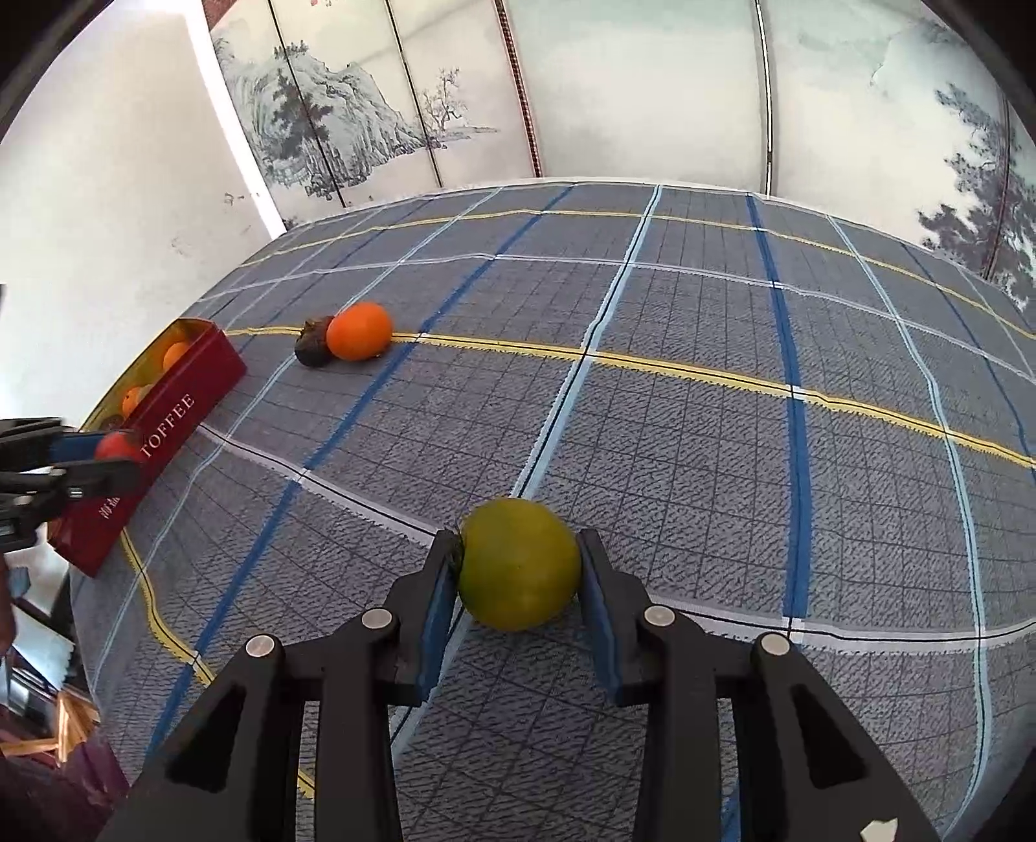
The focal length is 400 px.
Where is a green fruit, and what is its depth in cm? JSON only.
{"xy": [519, 571], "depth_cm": 9.5}
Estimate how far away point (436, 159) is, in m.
0.986
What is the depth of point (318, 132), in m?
1.010
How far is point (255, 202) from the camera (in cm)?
136.4
